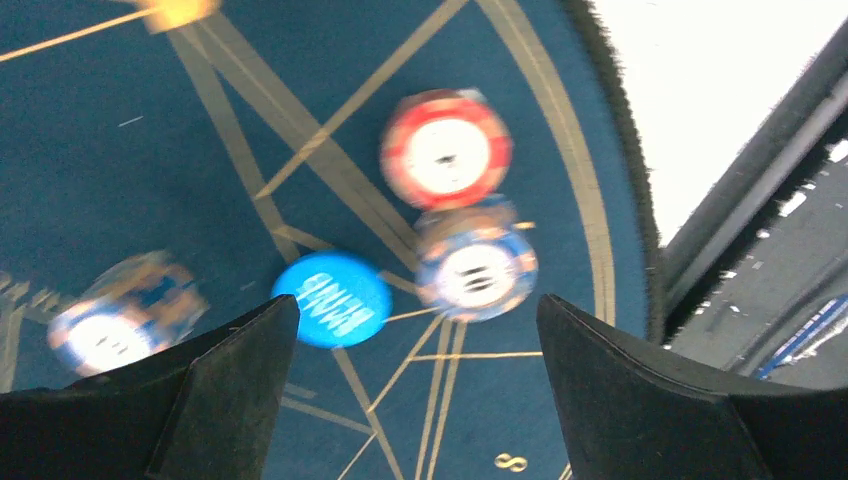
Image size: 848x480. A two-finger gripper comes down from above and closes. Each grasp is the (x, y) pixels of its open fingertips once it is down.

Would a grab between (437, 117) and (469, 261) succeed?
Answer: No

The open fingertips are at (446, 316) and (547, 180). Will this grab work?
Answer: Yes

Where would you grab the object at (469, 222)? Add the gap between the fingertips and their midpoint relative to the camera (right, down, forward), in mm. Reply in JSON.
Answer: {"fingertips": [[387, 216], [533, 179]], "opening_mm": 58, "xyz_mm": [13, -18, 166]}

